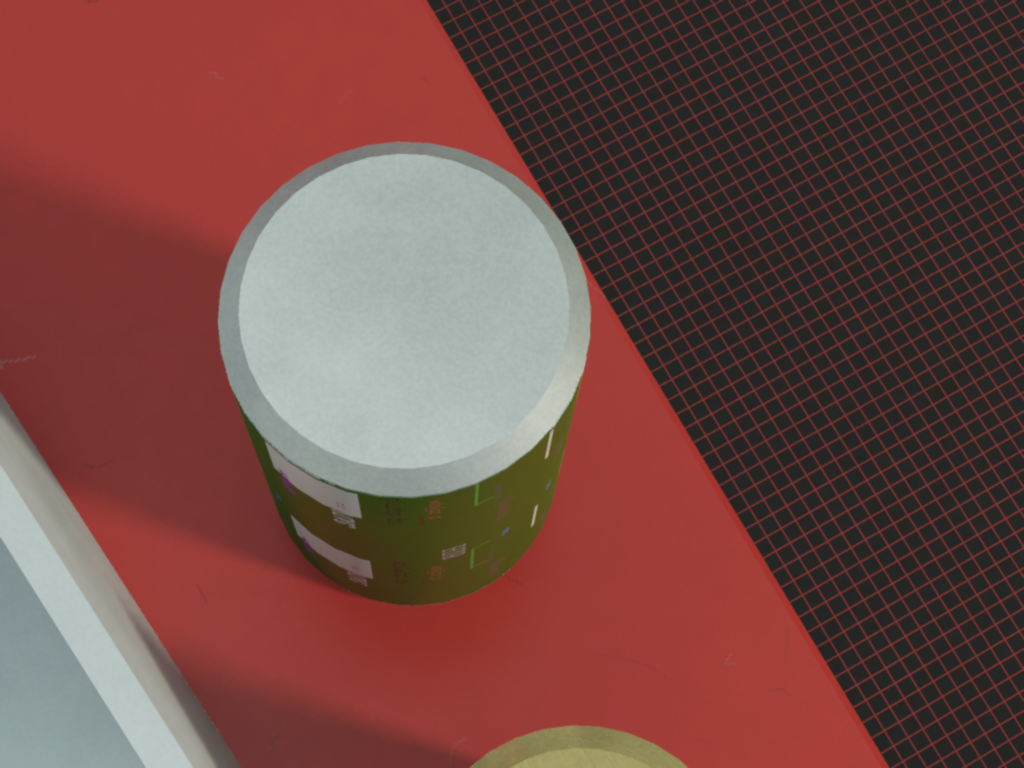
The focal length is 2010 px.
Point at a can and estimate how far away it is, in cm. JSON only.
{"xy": [407, 365], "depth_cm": 35.0}
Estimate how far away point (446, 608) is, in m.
0.46
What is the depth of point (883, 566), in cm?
138.2
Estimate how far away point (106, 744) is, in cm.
44.8
